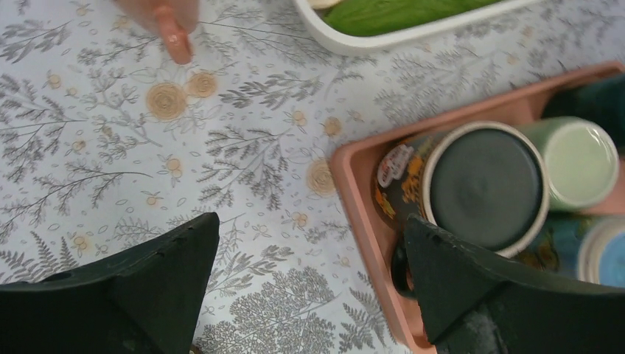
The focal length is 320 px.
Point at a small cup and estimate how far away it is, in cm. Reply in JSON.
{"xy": [573, 143], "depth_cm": 26.5}
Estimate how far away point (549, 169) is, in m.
0.260
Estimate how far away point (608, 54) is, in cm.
39.2
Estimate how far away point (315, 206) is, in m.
0.340
